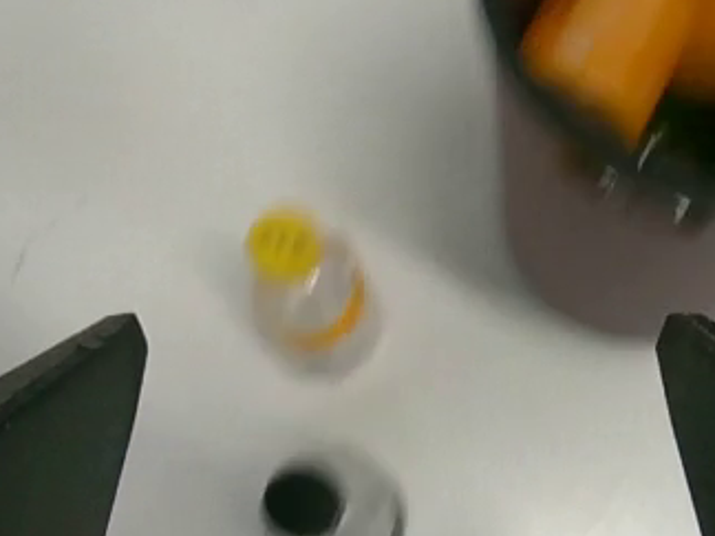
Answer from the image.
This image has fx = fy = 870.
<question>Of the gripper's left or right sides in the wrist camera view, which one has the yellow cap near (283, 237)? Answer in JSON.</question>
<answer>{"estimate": "left"}</answer>
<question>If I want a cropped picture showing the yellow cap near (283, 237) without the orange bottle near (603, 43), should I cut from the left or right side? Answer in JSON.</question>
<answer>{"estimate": "right"}</answer>
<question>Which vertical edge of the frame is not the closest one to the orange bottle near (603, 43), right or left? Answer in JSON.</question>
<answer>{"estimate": "left"}</answer>
